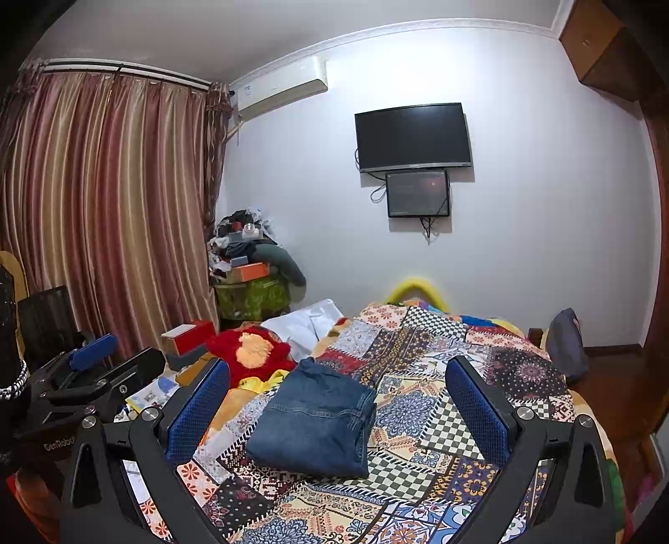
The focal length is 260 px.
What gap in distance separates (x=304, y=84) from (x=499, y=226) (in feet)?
5.72

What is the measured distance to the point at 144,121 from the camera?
124.1 centimetres

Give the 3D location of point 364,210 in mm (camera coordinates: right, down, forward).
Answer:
(195, -499, 1739)

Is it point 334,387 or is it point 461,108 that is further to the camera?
point 461,108

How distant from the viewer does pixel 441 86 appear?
4.147ft

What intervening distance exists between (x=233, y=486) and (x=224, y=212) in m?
2.37

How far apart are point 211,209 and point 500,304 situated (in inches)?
96.85

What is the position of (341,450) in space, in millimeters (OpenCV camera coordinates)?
(8, 286, 370)

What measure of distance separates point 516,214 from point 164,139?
8.559 ft

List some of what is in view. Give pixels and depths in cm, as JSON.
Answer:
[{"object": "red plush toy", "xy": [251, 349], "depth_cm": 80.4}, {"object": "white cloth", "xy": [305, 322], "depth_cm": 119.0}]

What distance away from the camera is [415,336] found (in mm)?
828

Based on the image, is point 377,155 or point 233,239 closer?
point 377,155

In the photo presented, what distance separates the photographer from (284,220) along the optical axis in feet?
6.66

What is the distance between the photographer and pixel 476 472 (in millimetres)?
299

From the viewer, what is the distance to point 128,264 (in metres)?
1.29

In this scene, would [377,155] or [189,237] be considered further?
[189,237]

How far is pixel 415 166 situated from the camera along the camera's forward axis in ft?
4.76

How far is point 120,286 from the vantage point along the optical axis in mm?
1239
